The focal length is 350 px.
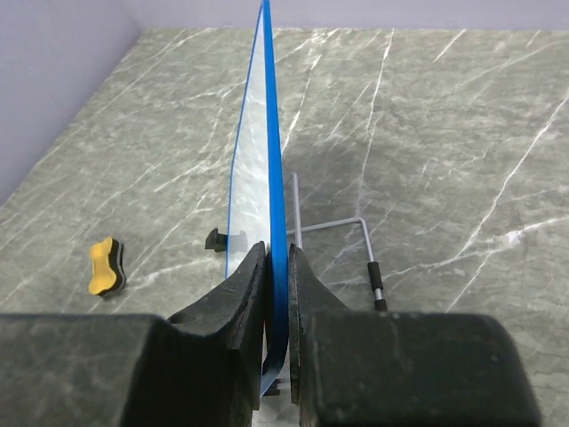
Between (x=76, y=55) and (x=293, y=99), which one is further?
(x=76, y=55)

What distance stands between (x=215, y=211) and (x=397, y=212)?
21.6 centimetres

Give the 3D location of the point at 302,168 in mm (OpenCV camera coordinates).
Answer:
(14, -52, 419)

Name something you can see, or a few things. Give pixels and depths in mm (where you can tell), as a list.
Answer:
- wire stand (374, 274)
- yellow eraser (105, 265): 423 mm
- whiteboard (253, 169)

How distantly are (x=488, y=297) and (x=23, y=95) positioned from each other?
763 millimetres

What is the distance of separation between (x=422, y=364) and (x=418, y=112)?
41.5 cm

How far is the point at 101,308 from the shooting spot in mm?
418

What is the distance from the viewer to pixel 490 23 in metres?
0.422

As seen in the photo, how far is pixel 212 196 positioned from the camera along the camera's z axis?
1.457 feet

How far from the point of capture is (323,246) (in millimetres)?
361

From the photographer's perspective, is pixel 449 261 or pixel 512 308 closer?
pixel 512 308

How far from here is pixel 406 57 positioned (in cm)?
44.9

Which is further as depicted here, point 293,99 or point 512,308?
point 293,99

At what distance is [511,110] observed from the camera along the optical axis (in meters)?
0.364

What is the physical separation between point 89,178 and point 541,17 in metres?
0.649

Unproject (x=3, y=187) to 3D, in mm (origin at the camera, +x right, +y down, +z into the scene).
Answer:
(-511, -44, 611)

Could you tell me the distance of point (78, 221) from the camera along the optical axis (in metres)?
0.510

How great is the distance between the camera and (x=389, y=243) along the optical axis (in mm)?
340
